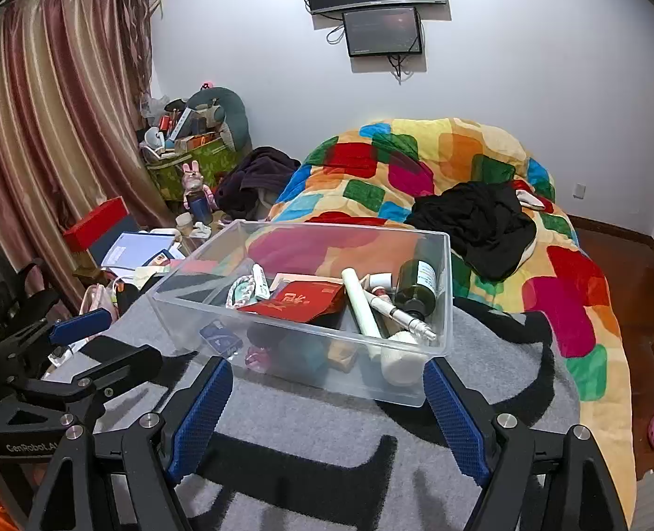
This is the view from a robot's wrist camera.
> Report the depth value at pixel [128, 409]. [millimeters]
about 203 mm
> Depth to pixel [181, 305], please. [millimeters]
about 219 mm
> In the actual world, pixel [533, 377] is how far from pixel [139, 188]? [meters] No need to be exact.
about 2.07 m
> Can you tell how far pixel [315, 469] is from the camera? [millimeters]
about 161 mm
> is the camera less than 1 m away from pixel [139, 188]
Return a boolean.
false
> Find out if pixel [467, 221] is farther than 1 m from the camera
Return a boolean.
false
